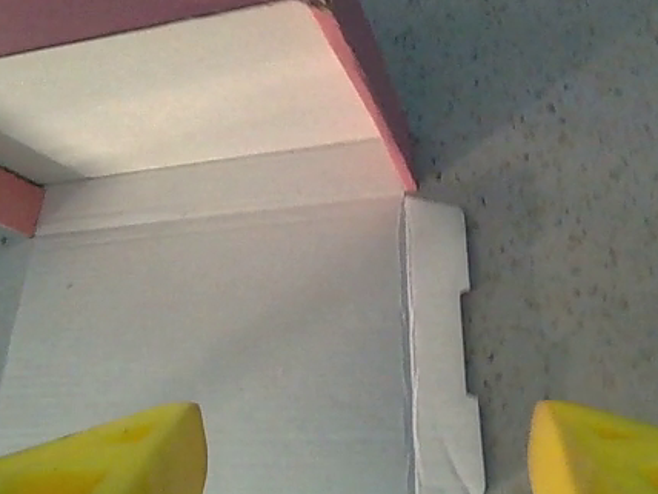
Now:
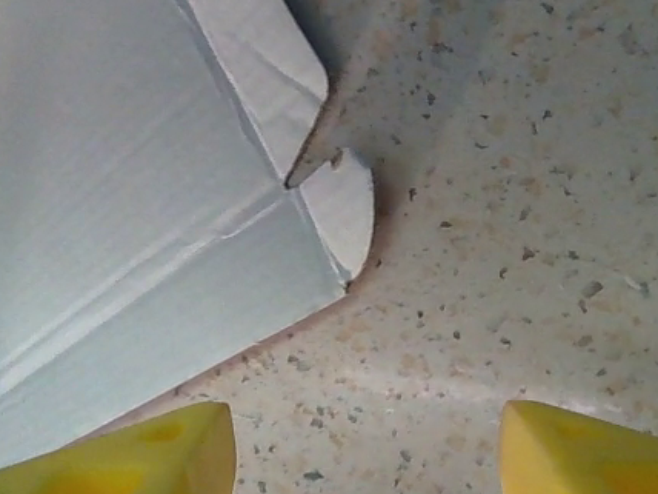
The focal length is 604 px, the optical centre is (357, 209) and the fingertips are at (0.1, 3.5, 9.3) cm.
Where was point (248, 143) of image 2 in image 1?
[406, 490]
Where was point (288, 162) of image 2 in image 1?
out of view
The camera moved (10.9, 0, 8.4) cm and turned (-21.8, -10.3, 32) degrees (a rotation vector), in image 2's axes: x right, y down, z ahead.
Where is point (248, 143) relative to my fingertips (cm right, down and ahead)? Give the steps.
Match in image 1: (406, 490)
Lens distortion: small
Without the rotation = (406, 490) rotated by (21.8, 10.3, -32) degrees = (582, 166)
Parallax in x = 582 - 248 = 334 px
Pixels from centre = 582 - 357 = 225 px
Depth = (focal length * move right - pixels from centre * move ahead) / parallax = (604 * 10.9 - 225 * 8.4) / 334 = (6583.6 - 1890) / 334 = 4693.6 / 334 = 14.1 cm
Right of the camera = (x - centre x) * depth / focal length = (248 - 357) * 14.1 / 604 = -2.5 cm
Down from the camera = (y - centre y) * depth / focal length = (143 - 209) * 14.1 / 604 = -1.5 cm
From the fingertips = (right, down, depth) - fingertips = (-2.5, -1.5, 14.1) - (0.1, 3.5, 9.3) = (-2.6, -5.0, 4.8) cm
Would the fingertips close on that exact spot? no
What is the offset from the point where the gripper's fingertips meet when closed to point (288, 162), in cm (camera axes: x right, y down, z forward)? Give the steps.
Match in image 1: out of view, so can't triangulate
Depth by eye ≈ 13.3 cm
Right of the camera = (x - centre x) * depth / focal length = (288 - 357) * 13.3 / 604 = -1.5 cm
Down from the camera = (y - centre y) * depth / focal length = (162 - 209) * 13.3 / 604 = -1.0 cm
From the fingertips = (right, down, depth) - fingertips = (-1.5, -1.0, 13.3) - (0.1, 3.5, 9.3) = (-1.6, -4.5, 4.0) cm
Would the fingertips close on that exact spot? no
